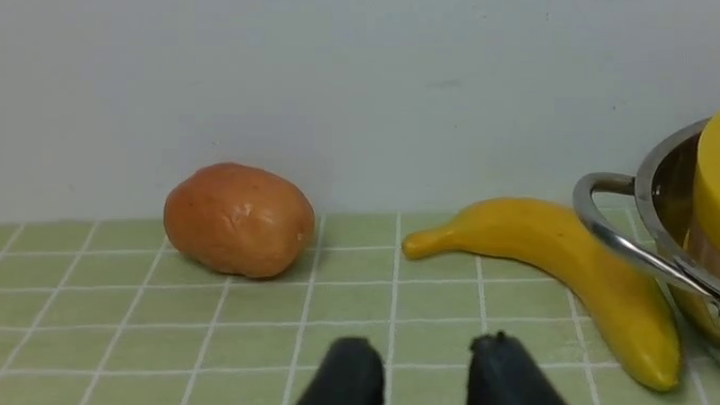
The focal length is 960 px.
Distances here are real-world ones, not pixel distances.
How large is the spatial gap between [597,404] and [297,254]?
17.8 cm

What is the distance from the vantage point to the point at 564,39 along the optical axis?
530mm

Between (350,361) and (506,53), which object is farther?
(506,53)

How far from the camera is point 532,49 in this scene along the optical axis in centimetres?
53.5

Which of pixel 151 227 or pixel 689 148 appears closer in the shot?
pixel 689 148

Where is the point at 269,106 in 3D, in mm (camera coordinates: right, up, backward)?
(-52, 56, -559)

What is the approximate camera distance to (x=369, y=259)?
537 millimetres

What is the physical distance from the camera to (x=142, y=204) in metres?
0.596

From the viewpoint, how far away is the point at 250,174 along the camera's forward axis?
1.708ft

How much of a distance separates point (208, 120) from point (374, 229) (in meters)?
0.116

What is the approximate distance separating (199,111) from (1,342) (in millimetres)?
165

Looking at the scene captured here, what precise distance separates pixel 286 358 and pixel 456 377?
81 millimetres

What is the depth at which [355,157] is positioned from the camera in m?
0.573

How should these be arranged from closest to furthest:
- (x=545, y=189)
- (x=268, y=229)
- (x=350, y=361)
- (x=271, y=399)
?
(x=350, y=361)
(x=271, y=399)
(x=268, y=229)
(x=545, y=189)

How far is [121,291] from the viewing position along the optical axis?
0.525 meters

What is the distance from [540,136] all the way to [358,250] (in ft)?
0.414

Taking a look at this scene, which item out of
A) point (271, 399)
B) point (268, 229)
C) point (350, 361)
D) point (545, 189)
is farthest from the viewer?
point (545, 189)

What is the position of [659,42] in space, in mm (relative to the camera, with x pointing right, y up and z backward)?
(167, 90, -530)

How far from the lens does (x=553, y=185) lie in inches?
22.68

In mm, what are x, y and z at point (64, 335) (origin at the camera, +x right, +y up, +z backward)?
(-147, -66, -492)

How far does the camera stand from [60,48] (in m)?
0.547

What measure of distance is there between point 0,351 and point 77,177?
0.446ft

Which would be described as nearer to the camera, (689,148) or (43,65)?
(689,148)
